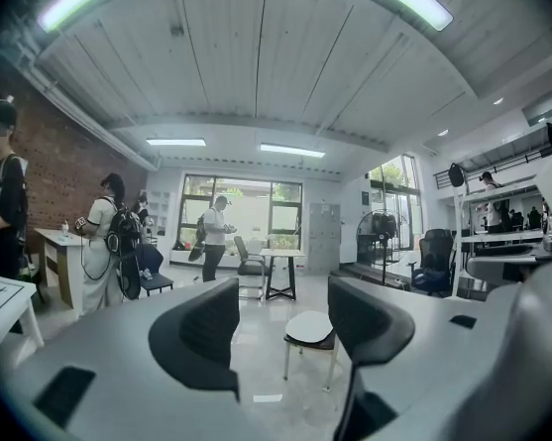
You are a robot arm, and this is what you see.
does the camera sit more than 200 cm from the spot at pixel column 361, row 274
Yes

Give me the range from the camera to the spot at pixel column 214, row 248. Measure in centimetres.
Approximately 260.9 cm

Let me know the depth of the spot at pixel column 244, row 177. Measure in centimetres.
Approximately 453.6 cm

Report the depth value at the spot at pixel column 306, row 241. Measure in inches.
Approximately 164.6 in

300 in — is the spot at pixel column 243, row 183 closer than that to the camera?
Yes

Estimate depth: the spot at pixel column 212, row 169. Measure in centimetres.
Approximately 432.1 cm

